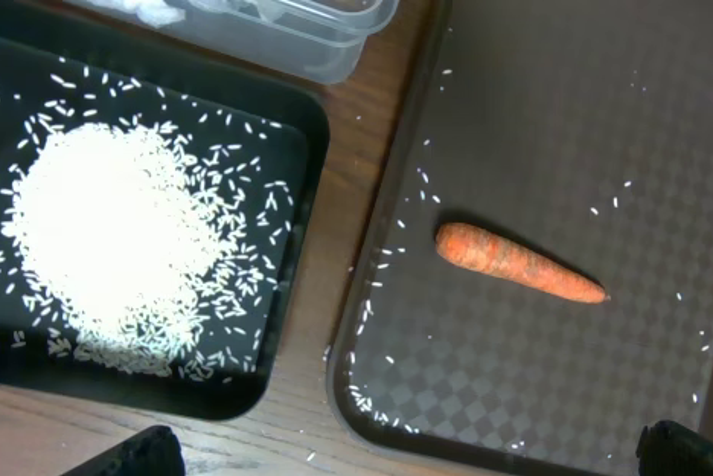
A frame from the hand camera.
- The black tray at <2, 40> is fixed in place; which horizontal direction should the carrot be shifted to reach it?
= left
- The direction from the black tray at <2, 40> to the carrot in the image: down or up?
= down
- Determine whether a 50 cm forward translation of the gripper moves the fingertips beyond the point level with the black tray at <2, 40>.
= yes
